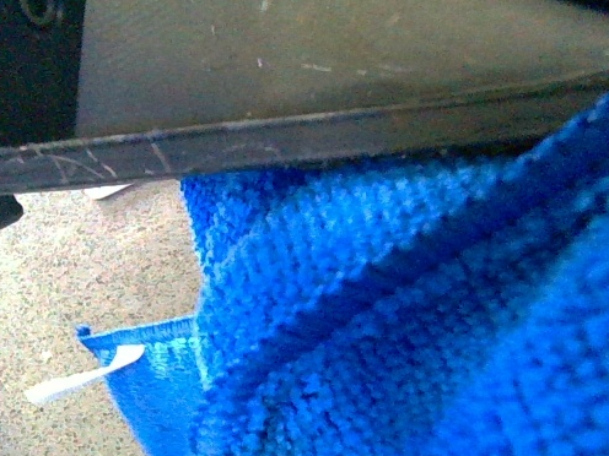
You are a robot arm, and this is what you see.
> For this image, determine the depth of the spot at 550,405. Use cm. Answer in a sentence.
It's about 4.9 centimeters away.
> i need the depth for the towel at 437,367
Use cm. Tell me briefly.
5.9 centimeters.
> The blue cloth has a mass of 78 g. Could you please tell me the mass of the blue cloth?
It is 78 g.
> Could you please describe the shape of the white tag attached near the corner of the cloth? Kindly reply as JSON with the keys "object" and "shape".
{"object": "white tag", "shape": "long, narrow strip"}
> Which of the spot at 301,406 and the spot at 127,200 is at the front, depth-wise? Tell me briefly.
the spot at 301,406
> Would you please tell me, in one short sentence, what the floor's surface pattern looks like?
The floor has a fine speckled pattern on a pale beige background.
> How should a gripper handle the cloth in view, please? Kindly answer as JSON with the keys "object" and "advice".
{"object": "blue cloth", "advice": "Pinch a fold of the fabric firmly and lift slowly, as it is soft and may drape or snag."}
